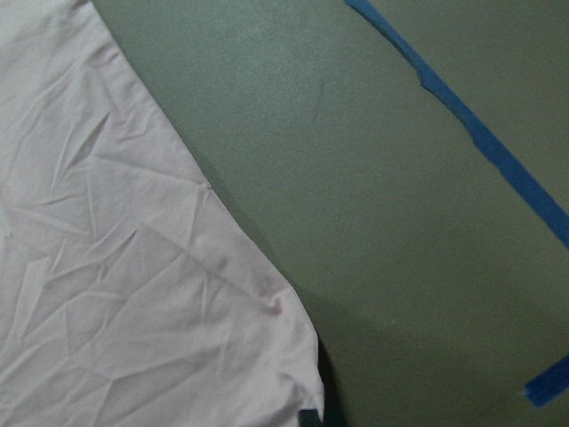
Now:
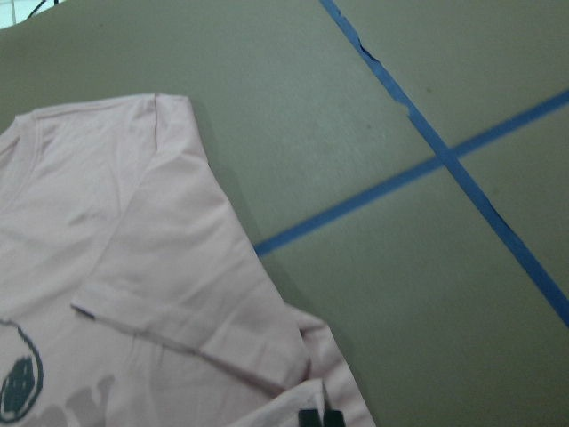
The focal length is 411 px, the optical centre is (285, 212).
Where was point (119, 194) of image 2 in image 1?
out of view
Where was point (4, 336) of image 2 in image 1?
out of view
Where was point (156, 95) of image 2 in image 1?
out of view
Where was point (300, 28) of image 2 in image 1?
out of view
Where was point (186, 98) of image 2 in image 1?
out of view
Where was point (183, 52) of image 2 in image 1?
out of view
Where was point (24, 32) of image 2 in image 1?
out of view
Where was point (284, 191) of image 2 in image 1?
out of view
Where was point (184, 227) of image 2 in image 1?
out of view
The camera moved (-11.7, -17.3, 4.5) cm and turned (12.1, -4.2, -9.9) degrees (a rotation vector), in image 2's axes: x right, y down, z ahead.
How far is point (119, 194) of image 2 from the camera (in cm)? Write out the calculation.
In image 1: out of view, so can't triangulate
Estimated depth ≈ 33.5 cm
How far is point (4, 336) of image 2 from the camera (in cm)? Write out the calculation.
In image 1: out of view, so can't triangulate
Estimated depth ≈ 30.0 cm
